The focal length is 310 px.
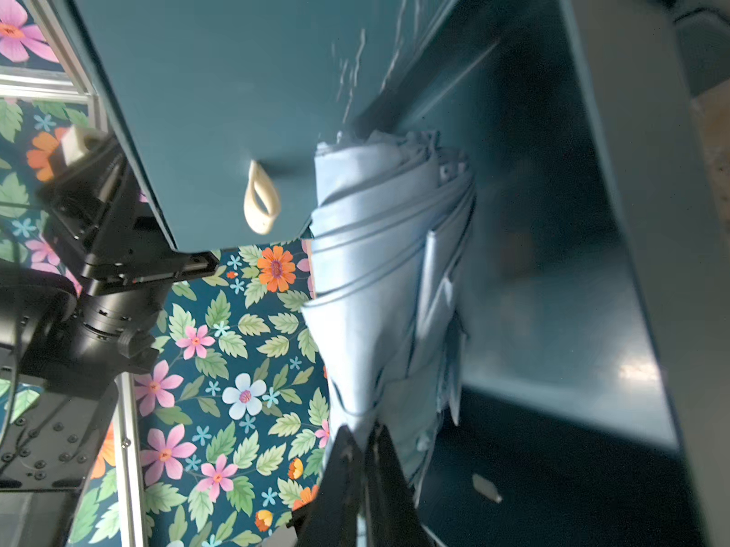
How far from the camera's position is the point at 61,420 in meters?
0.217

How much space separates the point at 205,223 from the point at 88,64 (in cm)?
10.1

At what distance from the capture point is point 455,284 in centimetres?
8.8

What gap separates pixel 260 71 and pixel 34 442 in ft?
0.981

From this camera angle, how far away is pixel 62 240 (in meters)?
0.173

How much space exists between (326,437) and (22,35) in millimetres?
941

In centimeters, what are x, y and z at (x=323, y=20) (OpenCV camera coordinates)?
(-0.9, -4.9, 6.2)

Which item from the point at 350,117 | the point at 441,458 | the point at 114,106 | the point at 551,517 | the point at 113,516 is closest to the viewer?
the point at 114,106

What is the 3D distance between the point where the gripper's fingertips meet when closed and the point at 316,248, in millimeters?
59

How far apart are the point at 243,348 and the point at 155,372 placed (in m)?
0.168

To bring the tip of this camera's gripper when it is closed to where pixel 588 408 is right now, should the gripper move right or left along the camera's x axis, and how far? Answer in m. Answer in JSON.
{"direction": "right", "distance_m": 0.098}

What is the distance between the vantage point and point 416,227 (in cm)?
7.7

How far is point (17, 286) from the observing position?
0.660 feet

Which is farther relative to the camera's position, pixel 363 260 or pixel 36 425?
pixel 36 425

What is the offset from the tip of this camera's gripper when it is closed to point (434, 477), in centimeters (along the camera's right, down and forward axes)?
(4.4, 6.2, 8.7)

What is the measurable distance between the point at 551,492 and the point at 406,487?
11.9 cm

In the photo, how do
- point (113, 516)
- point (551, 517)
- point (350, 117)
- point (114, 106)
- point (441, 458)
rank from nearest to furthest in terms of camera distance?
point (114, 106) < point (350, 117) < point (551, 517) < point (441, 458) < point (113, 516)

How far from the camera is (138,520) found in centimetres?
54.3

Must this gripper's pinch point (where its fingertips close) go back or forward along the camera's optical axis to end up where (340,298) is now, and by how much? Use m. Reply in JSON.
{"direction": "back", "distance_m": 0.021}

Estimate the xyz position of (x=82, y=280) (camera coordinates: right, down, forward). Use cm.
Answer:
(-18.1, 0.4, 18.7)

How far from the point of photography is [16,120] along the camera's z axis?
1.757 ft

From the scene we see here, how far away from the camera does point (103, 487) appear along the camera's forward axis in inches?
21.17

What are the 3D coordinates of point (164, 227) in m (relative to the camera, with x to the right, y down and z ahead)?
(-0.101, -0.022, 0.149)

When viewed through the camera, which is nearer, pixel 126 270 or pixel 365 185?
pixel 365 185

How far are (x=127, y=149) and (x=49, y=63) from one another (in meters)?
0.766

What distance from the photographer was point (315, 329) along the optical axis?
0.263ft
